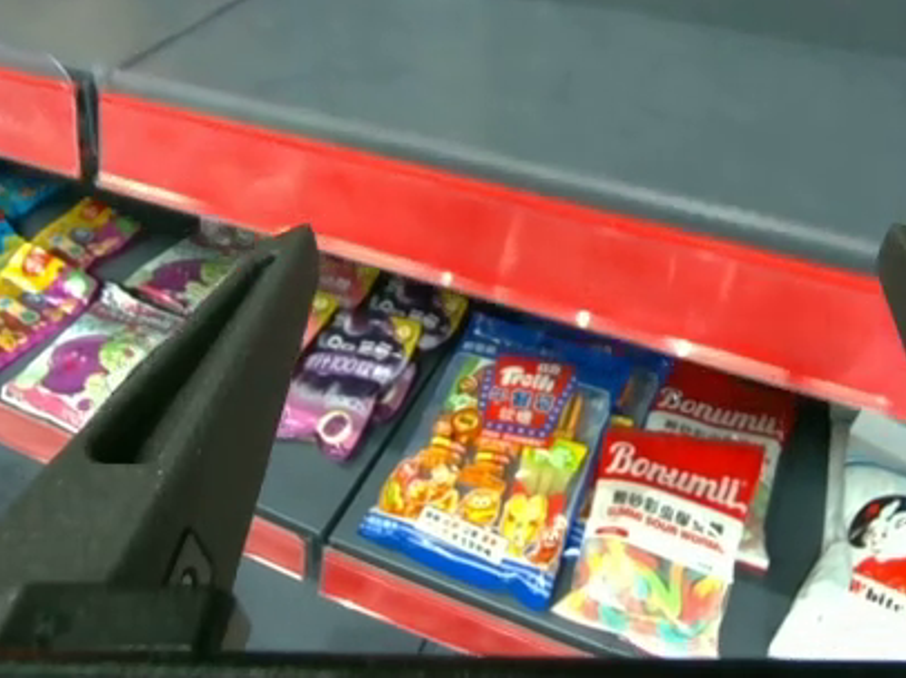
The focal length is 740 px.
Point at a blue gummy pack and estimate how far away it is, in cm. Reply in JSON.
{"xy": [474, 511], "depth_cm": 57.6}
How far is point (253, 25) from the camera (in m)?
0.340
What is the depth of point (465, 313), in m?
0.764
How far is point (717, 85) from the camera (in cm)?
29.5
